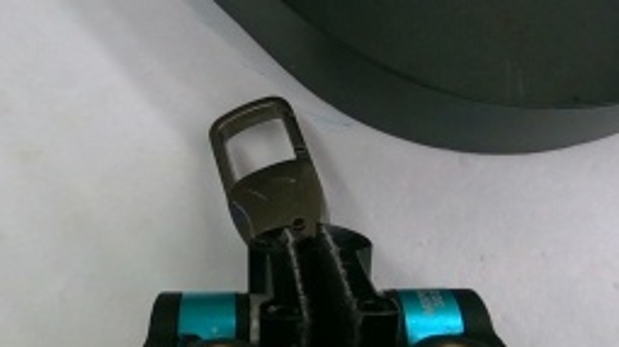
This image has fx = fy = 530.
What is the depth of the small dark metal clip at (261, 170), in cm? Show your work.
Actual size ~ 1.8 cm
Edges: (221, 182), (308, 158)
Size in pixels = sqrt((308 - 221)**2 + (182 - 158)**2) = 90 px
Depth = focal length * actual size / size in pixels = 530 * 1.8 / 90 = 10.6 cm
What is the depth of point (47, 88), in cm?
14.6
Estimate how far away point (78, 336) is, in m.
0.135
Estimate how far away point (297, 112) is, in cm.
13.9
